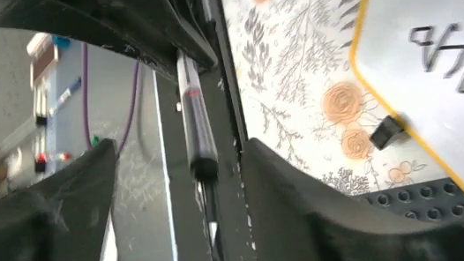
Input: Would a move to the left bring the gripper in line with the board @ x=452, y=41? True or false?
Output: False.
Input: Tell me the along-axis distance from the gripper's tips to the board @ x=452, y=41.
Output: 82 millimeters.
